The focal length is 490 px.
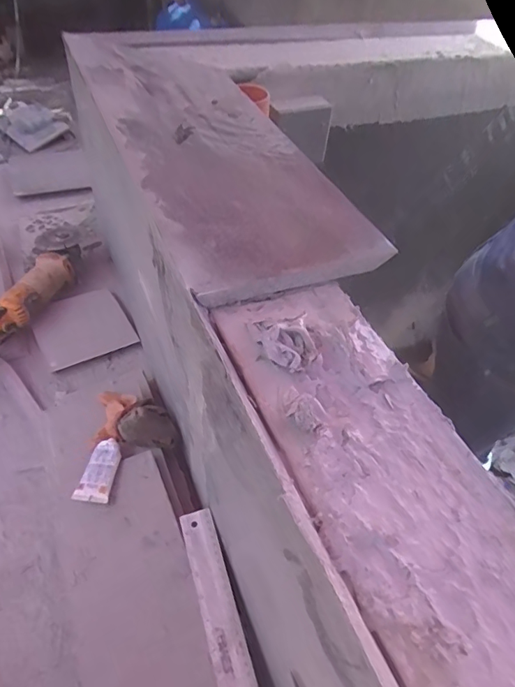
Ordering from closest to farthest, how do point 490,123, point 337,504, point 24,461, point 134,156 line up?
point 337,504 → point 134,156 → point 24,461 → point 490,123

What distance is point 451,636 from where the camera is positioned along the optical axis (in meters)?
0.275

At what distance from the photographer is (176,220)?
1.622 ft

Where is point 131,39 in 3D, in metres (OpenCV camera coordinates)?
(-0.276, -0.666, 1.070)

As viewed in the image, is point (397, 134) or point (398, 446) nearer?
point (398, 446)

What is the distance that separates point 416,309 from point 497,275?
0.943m

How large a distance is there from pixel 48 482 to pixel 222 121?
0.585 m

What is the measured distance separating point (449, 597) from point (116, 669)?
1.466 feet

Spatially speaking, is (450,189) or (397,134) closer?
(397,134)

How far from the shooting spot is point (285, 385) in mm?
384

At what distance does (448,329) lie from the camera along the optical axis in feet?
3.220

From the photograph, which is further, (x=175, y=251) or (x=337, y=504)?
(x=175, y=251)

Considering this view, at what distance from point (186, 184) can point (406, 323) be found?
4.636ft

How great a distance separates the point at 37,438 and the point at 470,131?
118.5 centimetres

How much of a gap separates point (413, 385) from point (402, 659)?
0.193 meters

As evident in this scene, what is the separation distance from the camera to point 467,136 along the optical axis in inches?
47.71

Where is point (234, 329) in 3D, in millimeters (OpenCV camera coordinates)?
(-20, -12, 437)

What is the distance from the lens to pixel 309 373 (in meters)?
0.396

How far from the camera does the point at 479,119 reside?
3.876 feet

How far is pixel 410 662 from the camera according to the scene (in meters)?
0.268

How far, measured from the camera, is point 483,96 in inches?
44.89

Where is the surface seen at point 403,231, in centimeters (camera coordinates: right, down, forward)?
(41.5, -31.8, 138.5)

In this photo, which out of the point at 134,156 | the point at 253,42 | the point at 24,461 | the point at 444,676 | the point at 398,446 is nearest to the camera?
the point at 444,676
